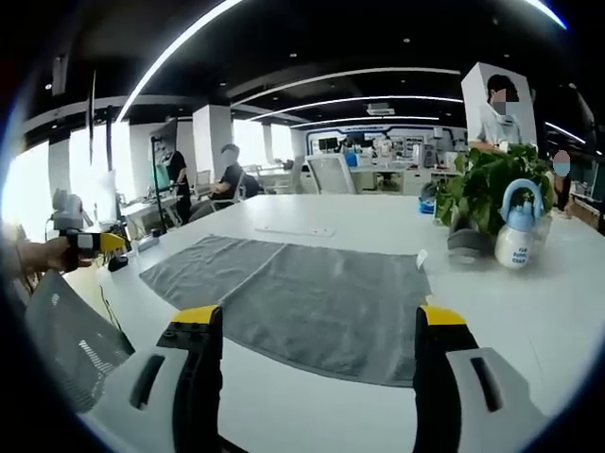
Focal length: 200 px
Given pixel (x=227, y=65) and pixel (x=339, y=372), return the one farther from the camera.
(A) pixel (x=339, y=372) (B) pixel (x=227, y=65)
B
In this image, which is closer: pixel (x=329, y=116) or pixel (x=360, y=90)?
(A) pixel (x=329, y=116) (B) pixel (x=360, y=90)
B
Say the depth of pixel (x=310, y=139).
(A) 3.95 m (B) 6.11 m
B
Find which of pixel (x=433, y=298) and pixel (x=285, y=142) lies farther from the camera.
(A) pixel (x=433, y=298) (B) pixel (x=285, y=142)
B
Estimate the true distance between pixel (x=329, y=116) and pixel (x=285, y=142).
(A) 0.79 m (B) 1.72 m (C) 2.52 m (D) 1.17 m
B
